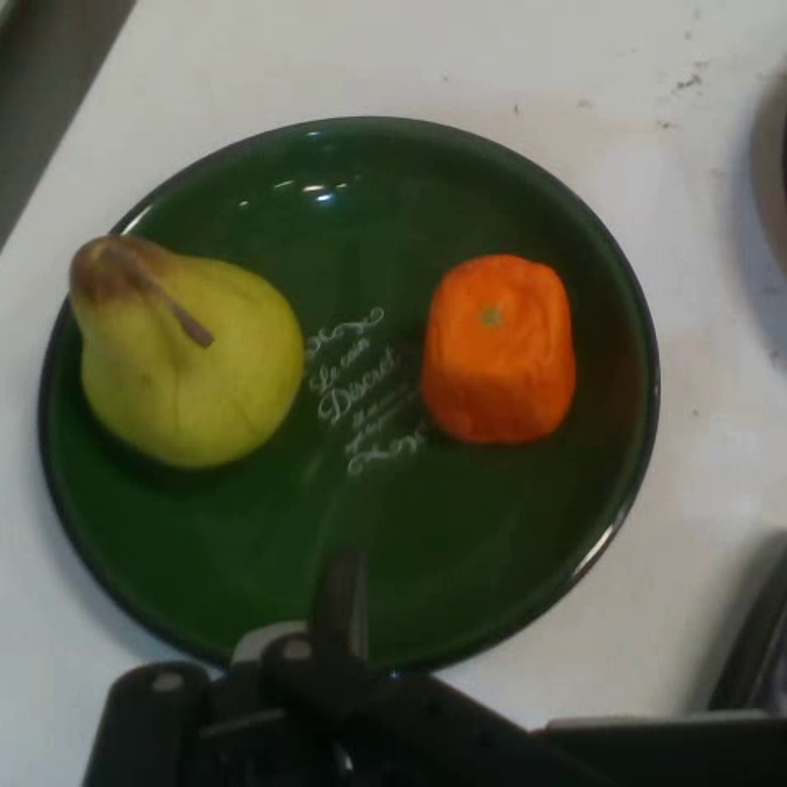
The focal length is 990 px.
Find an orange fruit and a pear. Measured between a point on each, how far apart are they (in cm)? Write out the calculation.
Orange fruit: at (497, 348), depth ≈ 33.7 cm
Pear: at (181, 369), depth ≈ 32.1 cm
Offset across the image ≈ 10.4 cm
Depth offset = 33.7 - 32.1 = 1.6 cm
Total distance = sqrt(offset across the image^2 + depth offset^2) = sqrt(10.4^2 + 1.6^2) = 10.5 cm
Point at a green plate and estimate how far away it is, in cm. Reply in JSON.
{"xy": [233, 558], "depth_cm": 36.2}
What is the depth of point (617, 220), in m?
0.413
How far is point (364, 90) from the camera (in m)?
0.450
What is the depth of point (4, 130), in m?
0.677
